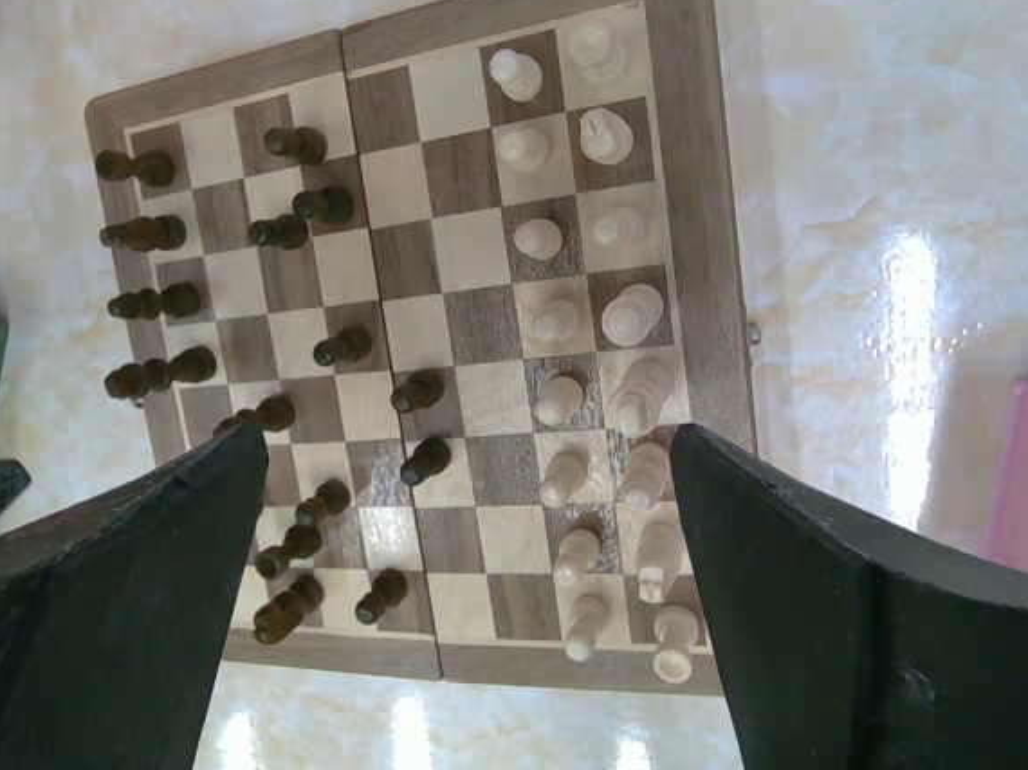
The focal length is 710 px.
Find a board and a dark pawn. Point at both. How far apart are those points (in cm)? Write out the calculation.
Board: pixel (404, 101), depth: about 28.4 cm
Dark pawn: pixel (388, 588), depth: about 31.2 cm
Offset across the image: about 20.6 cm
Depth offset = 31.2 - 28.4 = 2.8 cm
Straight-line distance = sqrt(offset across the image^2 + depth offset^2) = sqrt(20.6^2 + 2.8^2) = 20.8 cm
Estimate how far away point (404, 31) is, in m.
0.28
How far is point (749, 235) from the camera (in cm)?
27.5
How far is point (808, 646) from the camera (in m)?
0.09
